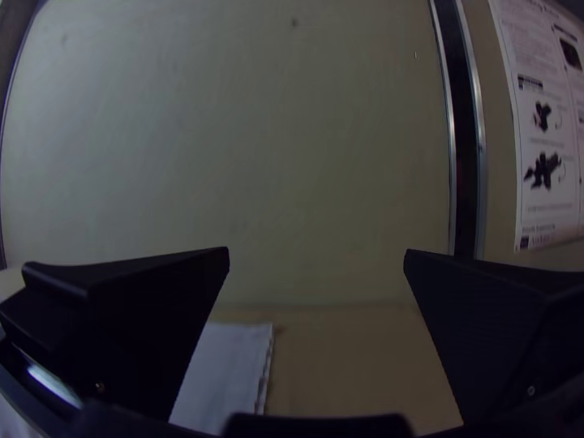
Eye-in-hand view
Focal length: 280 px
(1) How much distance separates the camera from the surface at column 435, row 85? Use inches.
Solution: 21.5 in
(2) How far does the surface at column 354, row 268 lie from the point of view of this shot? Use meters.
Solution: 0.592 m
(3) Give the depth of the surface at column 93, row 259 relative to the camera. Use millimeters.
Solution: 611 mm
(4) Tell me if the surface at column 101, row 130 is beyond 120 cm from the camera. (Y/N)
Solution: N
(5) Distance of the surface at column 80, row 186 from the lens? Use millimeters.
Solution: 592 mm
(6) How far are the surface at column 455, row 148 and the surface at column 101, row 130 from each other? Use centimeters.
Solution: 88.4 cm
